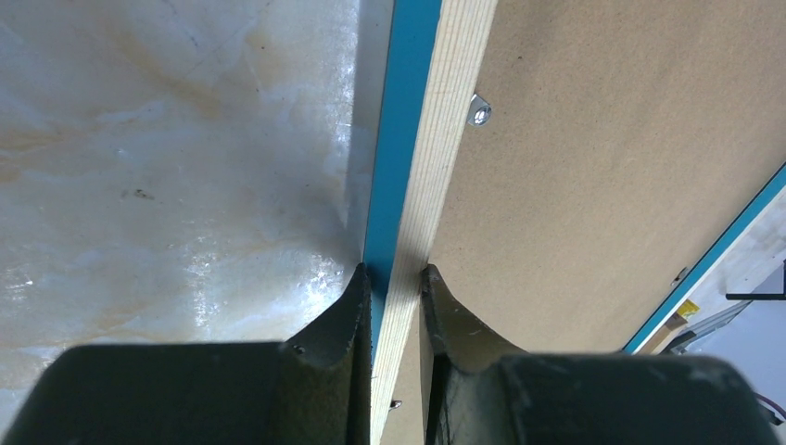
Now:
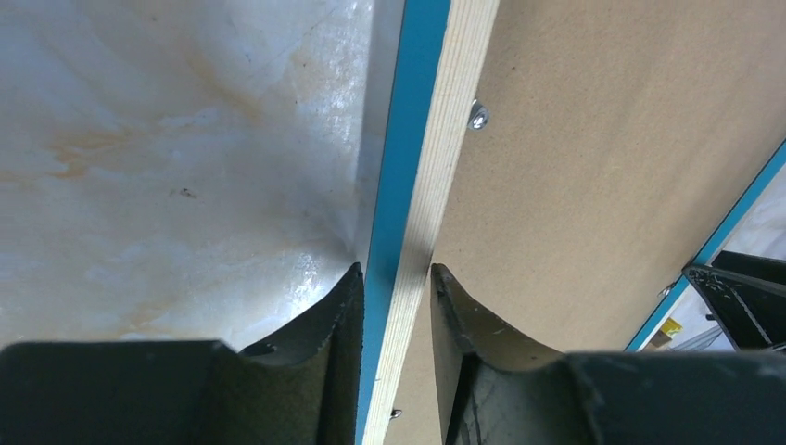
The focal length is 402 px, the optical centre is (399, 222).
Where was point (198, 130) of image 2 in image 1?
[145, 125]
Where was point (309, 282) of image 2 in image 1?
[290, 280]
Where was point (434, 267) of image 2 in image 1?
[426, 267]
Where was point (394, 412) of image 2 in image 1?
[394, 403]
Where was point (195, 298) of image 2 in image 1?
[166, 300]
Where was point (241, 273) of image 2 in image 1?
[214, 274]
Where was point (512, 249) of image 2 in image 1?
[514, 240]
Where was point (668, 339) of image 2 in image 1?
[683, 321]
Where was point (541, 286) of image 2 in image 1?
[547, 274]
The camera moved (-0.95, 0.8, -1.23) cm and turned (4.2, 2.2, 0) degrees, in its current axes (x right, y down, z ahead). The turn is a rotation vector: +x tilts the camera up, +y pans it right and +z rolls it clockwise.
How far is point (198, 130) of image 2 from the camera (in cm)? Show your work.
In image 1: (145, 125)
Lens distortion: small
Without the rotation = (145, 125) rotated by (-4.2, -2.2, 0) degrees = (127, 154)
Parallax in x = 127 − 198 = -71 px
Pixels from centre = 127 − 399 = -272 px
Depth = (focal length × move right − pixels from centre × move ahead) ÷ parallax = (402 × (-0.95) − (-272) × (-1.23)) ÷ (-71) = (-381.9 − 334.56) ÷ (-71) = -716.46 ÷ (-71) = 10.1 cm
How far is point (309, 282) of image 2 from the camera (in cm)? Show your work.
In image 1: (290, 280)
Lens distortion: small
Without the rotation = (290, 280) rotated by (-4.2, -2.2, 0) degrees = (272, 311)
Parallax in x = 272 − 309 = -37 px
Pixels from centre = 272 − 399 = -127 px
Depth = (focal length × move right − pixels from centre × move ahead) ÷ parallax = (402 × (-0.95) − (-127) × (-1.23)) ÷ (-37) = (-381.9 − 156.21) ÷ (-37) = -538.11 ÷ (-37) = 14.5 cm
